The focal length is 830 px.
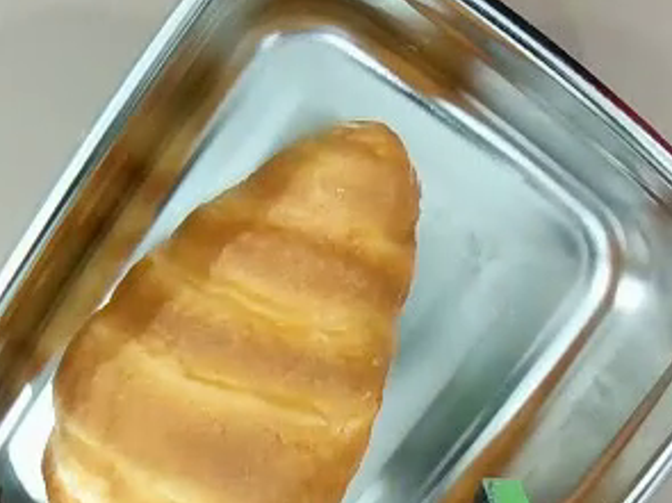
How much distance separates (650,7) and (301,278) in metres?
0.112

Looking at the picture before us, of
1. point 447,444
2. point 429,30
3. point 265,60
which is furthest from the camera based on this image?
point 447,444

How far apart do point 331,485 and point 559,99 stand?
8.8 cm

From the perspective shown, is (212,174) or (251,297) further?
(212,174)

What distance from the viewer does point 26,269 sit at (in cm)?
13.9

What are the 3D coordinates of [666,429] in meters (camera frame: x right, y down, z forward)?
(0.068, 0.035, 0.156)

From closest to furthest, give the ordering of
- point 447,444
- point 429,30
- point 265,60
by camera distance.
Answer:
point 429,30 → point 265,60 → point 447,444

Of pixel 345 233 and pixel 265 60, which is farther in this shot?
pixel 265 60

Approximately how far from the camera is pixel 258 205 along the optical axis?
16.4 centimetres

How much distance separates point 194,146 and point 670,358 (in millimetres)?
115

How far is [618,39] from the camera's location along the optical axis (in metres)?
0.192

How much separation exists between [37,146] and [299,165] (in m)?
0.065

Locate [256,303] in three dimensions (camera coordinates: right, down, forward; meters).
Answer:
(-0.015, 0.010, 0.159)

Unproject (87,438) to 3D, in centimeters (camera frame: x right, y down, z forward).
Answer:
(-4.9, 3.8, 15.7)

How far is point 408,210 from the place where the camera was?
169 mm

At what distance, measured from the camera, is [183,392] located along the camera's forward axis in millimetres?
155

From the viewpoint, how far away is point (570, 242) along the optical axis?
0.195 meters

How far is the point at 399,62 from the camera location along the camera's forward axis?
0.183 m

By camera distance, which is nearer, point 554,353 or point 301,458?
point 301,458

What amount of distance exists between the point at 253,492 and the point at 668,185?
0.323 ft

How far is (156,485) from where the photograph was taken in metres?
0.153

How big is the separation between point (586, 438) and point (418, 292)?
0.174 ft

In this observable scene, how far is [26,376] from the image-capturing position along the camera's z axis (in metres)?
0.190
